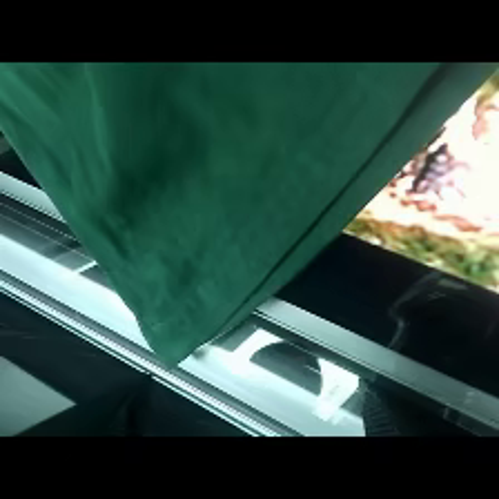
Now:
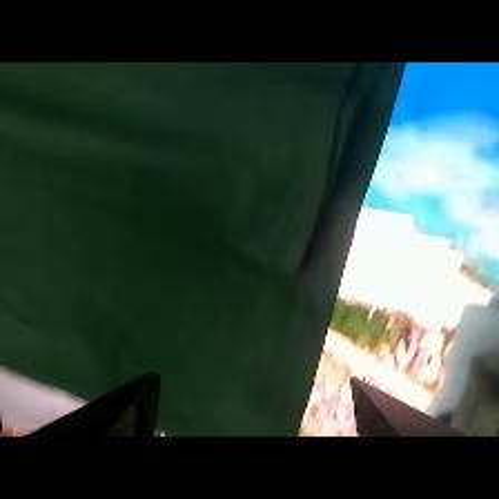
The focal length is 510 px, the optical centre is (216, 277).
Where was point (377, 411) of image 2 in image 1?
on the gripper
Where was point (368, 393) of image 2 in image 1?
on the gripper
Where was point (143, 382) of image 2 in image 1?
on the gripper
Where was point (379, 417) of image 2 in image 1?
on the gripper
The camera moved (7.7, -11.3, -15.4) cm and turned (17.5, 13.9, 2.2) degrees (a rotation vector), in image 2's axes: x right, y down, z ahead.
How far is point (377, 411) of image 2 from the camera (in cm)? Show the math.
In image 1: it moves with the camera, so can't triangulate
Estimated depth: about 13.5 cm
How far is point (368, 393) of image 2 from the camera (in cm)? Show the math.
In image 1: it moves with the camera, so can't triangulate
Estimated depth: about 14.7 cm
